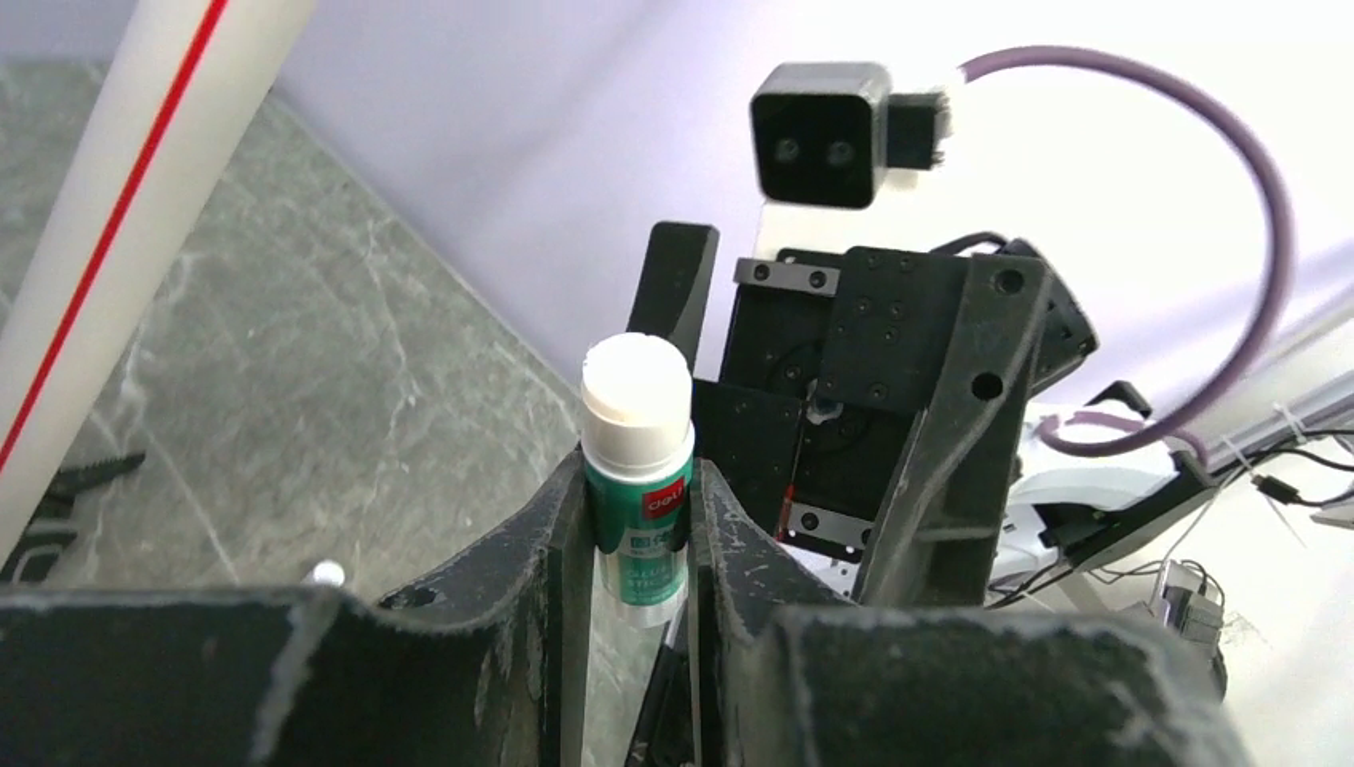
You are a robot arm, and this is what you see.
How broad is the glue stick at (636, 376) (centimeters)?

1.8

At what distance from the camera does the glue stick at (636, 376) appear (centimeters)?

10.6

